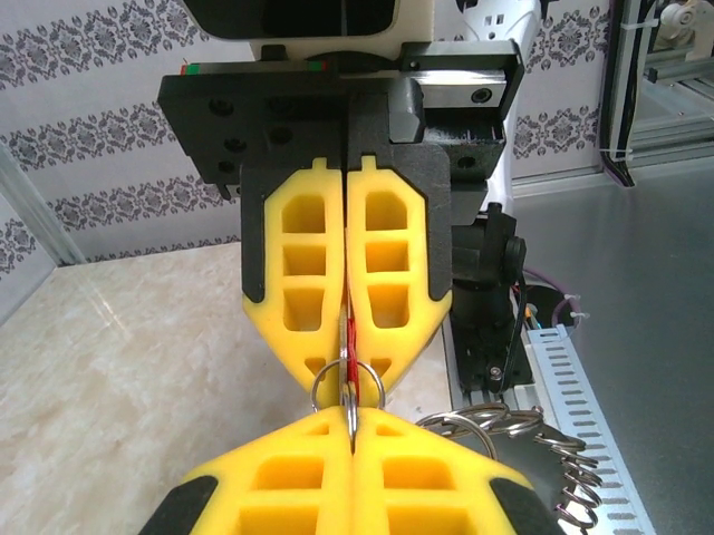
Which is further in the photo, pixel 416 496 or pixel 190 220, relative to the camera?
pixel 190 220

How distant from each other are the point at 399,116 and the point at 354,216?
0.099ft

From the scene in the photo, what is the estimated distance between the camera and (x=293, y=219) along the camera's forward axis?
0.118 metres

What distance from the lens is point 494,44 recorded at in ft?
0.414

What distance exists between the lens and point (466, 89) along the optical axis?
0.415ft

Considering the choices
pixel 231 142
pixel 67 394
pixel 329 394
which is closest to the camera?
pixel 329 394

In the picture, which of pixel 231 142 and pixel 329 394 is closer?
pixel 329 394

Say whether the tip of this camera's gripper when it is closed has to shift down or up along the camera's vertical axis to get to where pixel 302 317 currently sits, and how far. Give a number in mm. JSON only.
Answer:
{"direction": "up", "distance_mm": 22}

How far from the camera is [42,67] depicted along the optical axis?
68.0 centimetres

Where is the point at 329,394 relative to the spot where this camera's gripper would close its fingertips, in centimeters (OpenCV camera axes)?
(-0.6, -0.4, 1.3)

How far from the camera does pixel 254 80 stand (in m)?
0.119

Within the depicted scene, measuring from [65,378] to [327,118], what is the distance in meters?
0.615

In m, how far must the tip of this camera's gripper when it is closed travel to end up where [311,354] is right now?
0.022

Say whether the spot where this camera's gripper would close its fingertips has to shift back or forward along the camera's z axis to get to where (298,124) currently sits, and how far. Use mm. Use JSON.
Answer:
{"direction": "forward", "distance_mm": 28}

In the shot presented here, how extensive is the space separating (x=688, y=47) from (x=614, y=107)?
24.87 inches

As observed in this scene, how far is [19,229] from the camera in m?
0.816

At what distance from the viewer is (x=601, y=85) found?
63.1 cm

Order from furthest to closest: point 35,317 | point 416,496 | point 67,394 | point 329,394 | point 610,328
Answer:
1. point 35,317
2. point 67,394
3. point 610,328
4. point 329,394
5. point 416,496

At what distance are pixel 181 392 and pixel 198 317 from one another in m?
0.136

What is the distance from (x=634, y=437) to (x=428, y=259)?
364mm

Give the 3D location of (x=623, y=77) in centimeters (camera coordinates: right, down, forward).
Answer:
(37.8, -26.8, 60.0)

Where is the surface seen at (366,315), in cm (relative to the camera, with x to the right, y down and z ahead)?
(0.4, 1.1, 10.8)

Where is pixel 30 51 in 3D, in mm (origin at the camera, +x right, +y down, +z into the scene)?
(-490, -338, 667)

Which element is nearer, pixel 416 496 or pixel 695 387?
pixel 416 496

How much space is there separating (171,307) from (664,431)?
2.004 ft

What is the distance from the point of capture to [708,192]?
1.973 ft

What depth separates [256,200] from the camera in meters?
0.113
